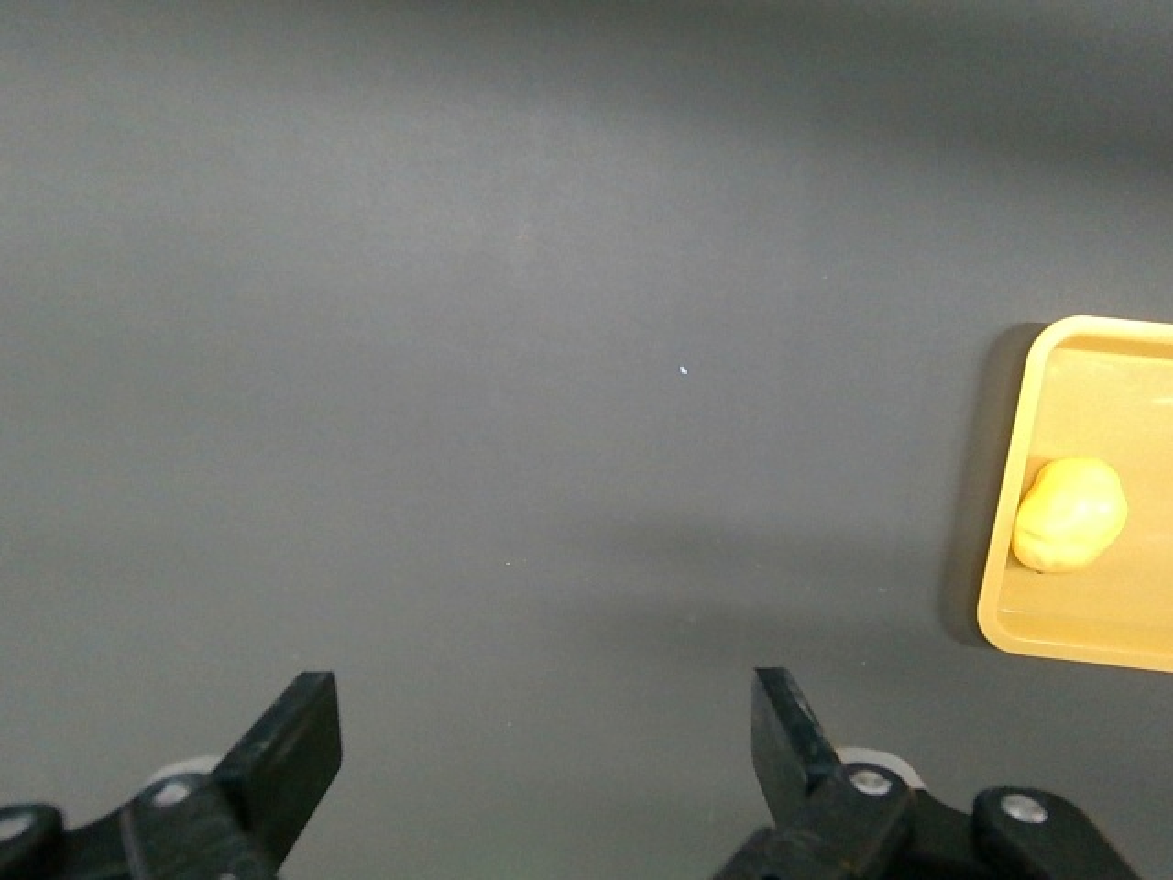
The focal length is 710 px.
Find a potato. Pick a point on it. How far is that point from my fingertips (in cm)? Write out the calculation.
Where the fingertips would meet: pixel (547, 716), depth ≈ 16.4 cm
Potato: pixel (1069, 516), depth ≈ 51.3 cm
Ahead = object depth − fingertip depth = 51.3 − 16.4 = 34.9 cm
Right of the fingertips ≈ 35.8 cm
Down from the fingertips ≈ -1.3 cm
Distance = √(ahead² + right² + down²) = √(34.9² + 35.8² + (-1.3)²) = 50.0 cm
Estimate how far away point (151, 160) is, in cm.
55.9
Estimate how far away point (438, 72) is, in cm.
53.8
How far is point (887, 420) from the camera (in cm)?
56.0
